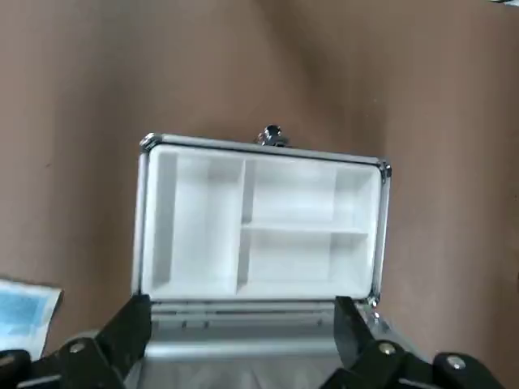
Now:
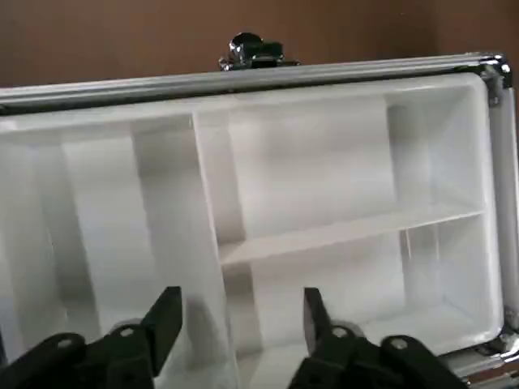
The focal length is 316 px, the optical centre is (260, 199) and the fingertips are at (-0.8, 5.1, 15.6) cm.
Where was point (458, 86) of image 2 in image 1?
[369, 171]
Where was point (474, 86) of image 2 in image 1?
[375, 172]
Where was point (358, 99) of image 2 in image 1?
[323, 167]
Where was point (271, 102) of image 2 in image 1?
[280, 161]
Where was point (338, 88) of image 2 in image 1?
[314, 161]
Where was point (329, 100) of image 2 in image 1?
[309, 165]
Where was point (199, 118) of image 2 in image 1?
[245, 162]
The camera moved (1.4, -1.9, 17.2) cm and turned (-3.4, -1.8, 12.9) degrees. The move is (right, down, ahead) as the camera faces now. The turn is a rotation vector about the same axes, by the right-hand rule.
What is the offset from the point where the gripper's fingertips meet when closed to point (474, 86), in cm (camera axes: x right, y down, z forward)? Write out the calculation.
In image 1: (375, 172)
Lens distortion: small
Without the rotation = (375, 172) rotated by (3.4, 1.8, -12.9) degrees = (376, 126)
Parallax in x = 376 − 474 = -98 px
Pixels from centre = 376 − 260 = 116 px
Depth = (focal length × move right − pixels from centre × move ahead) ÷ parallax = (316 × 1.4 − 116 × 17.2) ÷ (-98) = (442.4 − 1995.2) ÷ (-98) = -1552.8 ÷ (-98) = 15.8 cm
Right of the camera ≈ 10.8 cm
Down from the camera ≈ -5.8 cm
From the fingertips = (right, down, depth) − fingertips = (10.8, -5.8, 15.8) − (-0.8, 5.1, 15.6) = (11.6, -10.9, 0.2) cm
Is that point where the fingertips would close? no
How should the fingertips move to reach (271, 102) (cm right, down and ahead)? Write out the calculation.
In image 1: (280, 161)
Lens distortion: small
Without the rotation = (280, 161) rotated by (3.4, 1.8, -12.9) degrees = (279, 137)
Parallax in y = 137 − 102 = 35 px
Pixels from centre = 137 − 199 = -62 px
Depth = (focal length × move down − pixels from centre × move ahead) ÷ parallax = (316 × (-1.9) − (-62) × 17.2) ÷ 35 = (-600.4 − (-1066.4)) ÷ 35 = 466 ÷ 35 = 13.3 cm
Right of the camera = (x − centre x) × depth ÷ focal length = (271 − 260) × 13.3 ÷ 316 = 0.5 cm
Down from the camera = (y − centre y) × depth ÷ focal length = (102 − 199) × 13.3 ÷ 316 = -4.1 cm
From the fingertips = (right, down, depth) − fingertips = (0.5, -4.1, 13.3) − (-0.8, 5.1, 15.6) = (1.3, -9.2, -2.3) cm
Is that point where the fingertips would close? no
